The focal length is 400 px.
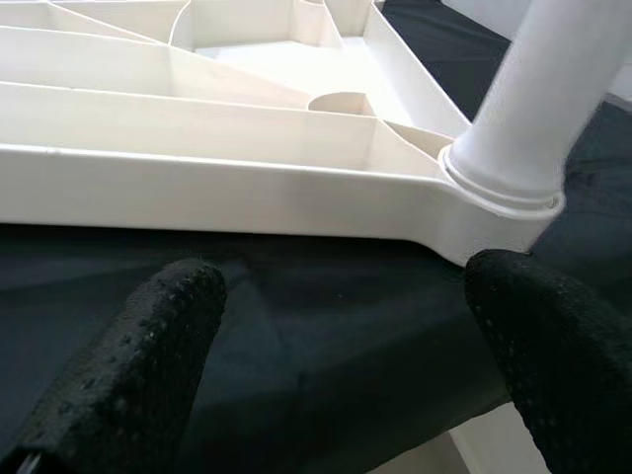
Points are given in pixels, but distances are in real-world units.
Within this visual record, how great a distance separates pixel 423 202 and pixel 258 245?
7.6cm

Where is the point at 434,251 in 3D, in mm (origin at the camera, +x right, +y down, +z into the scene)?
(56, 7, 200)

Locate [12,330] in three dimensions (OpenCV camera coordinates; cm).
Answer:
(-10.8, 3.2, 14.0)

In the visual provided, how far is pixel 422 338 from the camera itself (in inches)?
6.67

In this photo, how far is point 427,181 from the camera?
17.0 centimetres

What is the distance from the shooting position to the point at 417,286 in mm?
184

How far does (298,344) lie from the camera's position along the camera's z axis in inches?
6.21

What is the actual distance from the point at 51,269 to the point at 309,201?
10.6 centimetres

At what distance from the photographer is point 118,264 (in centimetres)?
16.4

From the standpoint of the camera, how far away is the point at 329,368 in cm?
15.5

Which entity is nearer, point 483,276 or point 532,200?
point 483,276

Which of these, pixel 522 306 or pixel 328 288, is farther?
pixel 328 288

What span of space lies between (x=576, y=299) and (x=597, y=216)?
0.660 feet

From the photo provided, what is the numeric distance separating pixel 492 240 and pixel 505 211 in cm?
1.6

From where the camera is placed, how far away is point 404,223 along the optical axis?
0.188 metres

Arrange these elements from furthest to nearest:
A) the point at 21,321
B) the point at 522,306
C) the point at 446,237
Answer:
the point at 446,237, the point at 21,321, the point at 522,306

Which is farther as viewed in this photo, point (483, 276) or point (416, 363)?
point (416, 363)

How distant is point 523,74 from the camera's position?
0.148 m

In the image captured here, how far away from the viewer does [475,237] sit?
179 millimetres

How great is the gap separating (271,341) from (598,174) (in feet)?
0.834

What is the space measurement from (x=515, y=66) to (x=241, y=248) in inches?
5.20

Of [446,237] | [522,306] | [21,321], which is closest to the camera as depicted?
[522,306]

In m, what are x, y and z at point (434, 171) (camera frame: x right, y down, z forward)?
(0.051, -0.030, 0.183)
